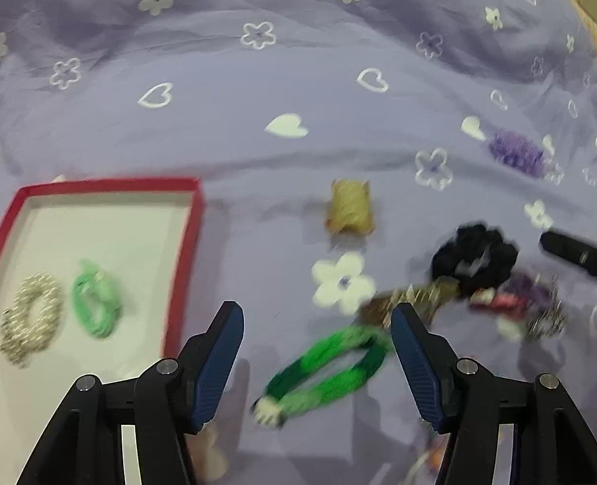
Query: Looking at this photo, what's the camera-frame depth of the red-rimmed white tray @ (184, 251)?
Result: 179 millimeters
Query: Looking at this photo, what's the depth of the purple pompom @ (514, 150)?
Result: 267 millimeters
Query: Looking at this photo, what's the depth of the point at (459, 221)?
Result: 232 millimeters
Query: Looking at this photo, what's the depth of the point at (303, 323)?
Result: 183 millimeters
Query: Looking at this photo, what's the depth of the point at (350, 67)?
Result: 311 millimeters
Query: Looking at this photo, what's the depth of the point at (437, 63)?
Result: 344 millimeters
